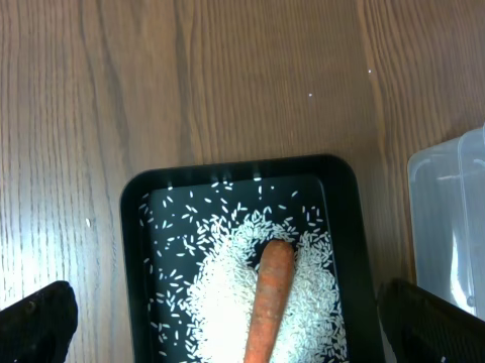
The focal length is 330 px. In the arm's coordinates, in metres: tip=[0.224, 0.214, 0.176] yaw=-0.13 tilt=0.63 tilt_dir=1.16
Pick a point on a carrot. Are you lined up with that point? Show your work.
Carrot: pixel (278, 256)
Going straight down, the gripper lands at: (179, 253)
Offset right in the picture ≈ 0.077 m
Offset up in the picture ≈ -0.001 m
Picture right, in the arm's axes = (cos(yaw), sin(yaw)) = (cos(-0.13), sin(-0.13)) = (0.992, -0.130)
Picture up, in the arm's axes = (-sin(yaw), cos(yaw)) = (0.130, 0.992)
Move = offset right × picture right + offset up × picture up = 0.077 × (0.992, -0.130) + (-0.001) × (0.130, 0.992) = (0.076, -0.011) m
Goal = tip + move = (0.224, 0.214) + (0.076, -0.011) = (0.300, 0.203) m
Distance to move = √(0.076² + (-0.011)²) = 0.077 m
Lined up (within 0.02 m)? 0.077 ≥ 0.02, so no
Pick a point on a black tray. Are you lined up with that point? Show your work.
Black tray: pixel (318, 175)
Going straight down, the gripper lands at: (179, 253)
Offset right in the picture ≈ 0.124 m
Offset up in the picture ≈ 0.070 m
Picture right, in the arm's axes = (cos(yaw), sin(yaw)) = (cos(-0.13), sin(-0.13)) = (0.992, -0.130)
Picture up, in the arm's axes = (-sin(yaw), cos(yaw)) = (0.130, 0.992)
Move = offset right × picture right + offset up × picture up = 0.124 × (0.992, -0.130) + 0.070 × (0.130, 0.992) = (0.132, 0.053) m
Goal = tip + move = (0.224, 0.214) + (0.132, 0.053) = (0.356, 0.267) m
Distance to move = √(0.132² + 0.053²) = 0.142 m
Lined up (within 0.02 m)? 0.142 ≥ 0.02, so no
